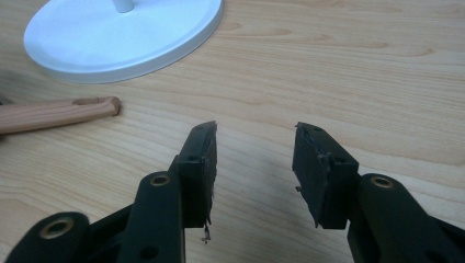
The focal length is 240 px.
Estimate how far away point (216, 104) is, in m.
0.182
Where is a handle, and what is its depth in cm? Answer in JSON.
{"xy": [23, 117], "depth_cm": 17.3}
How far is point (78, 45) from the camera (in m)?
0.227
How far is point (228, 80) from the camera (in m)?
0.196
